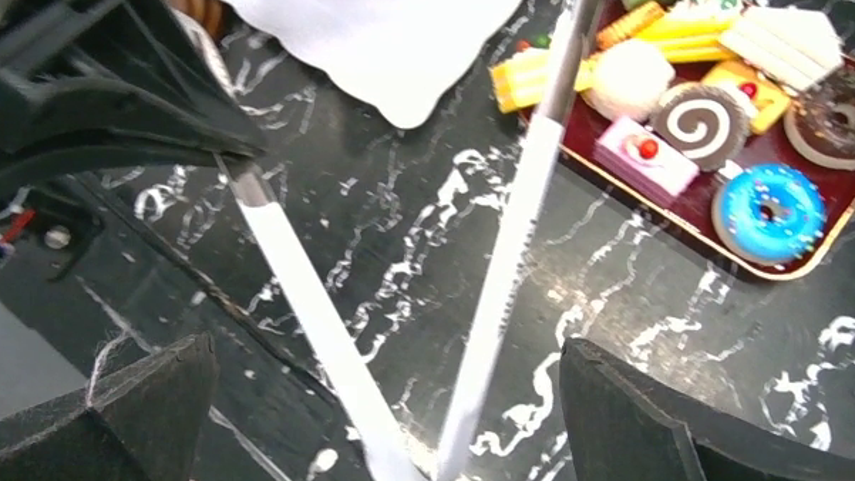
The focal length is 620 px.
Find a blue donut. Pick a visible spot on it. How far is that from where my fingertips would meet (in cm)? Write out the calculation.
Where the fingertips would meet: at (382, 351), depth ≈ 14.9 cm
Blue donut: at (767, 207), depth ≈ 42.2 cm
Ahead = object depth − fingertip depth = 42.2 − 14.9 = 27.3 cm
Right of the fingertips ≈ 25.1 cm
Down from the fingertips ≈ -6.7 cm
Total distance = √(ahead² + right² + down²) = √(27.3² + 25.1² + (-6.7)²) = 37.7 cm
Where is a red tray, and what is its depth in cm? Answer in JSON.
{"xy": [842, 185], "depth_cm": 42.4}
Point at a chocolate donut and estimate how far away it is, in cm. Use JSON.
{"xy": [847, 118], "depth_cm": 41.0}
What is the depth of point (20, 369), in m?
0.522
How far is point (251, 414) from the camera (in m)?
0.483
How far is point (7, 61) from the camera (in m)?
0.157
